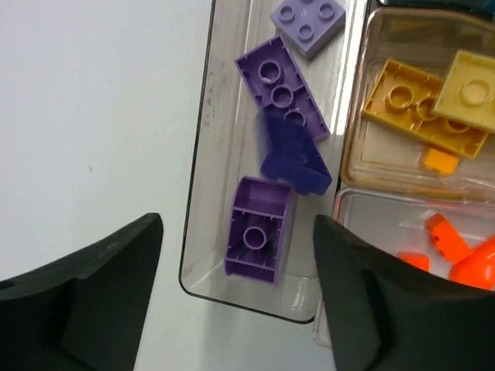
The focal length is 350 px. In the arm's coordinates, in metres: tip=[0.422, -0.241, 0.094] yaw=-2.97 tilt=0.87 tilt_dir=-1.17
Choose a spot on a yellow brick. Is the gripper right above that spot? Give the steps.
Yellow brick: at (403, 97)
Going straight down, the gripper lands at: (262, 209)
Offset right in the image ~ 0.075 m
Offset up in the image ~ 0.060 m
Image right, in the arm's axes = (cos(yaw), sin(yaw)) = (cos(-2.97), sin(-2.97)) = (-0.985, -0.171)
Image up, in the arm's axes = (-sin(yaw), cos(yaw)) = (0.171, -0.985)
Move = offset right * image right + offset up * image up = 0.075 * (-0.985, -0.171) + 0.060 * (0.171, -0.985) = (-0.064, -0.072) m
Target = tip + move = (0.422, -0.241) + (-0.064, -0.072) = (0.358, -0.313) m
Distance to move = sqrt((-0.064)**2 + (-0.072)**2) = 0.096 m
Lined up (within 0.02 m)? 0.096 >= 0.02, so no
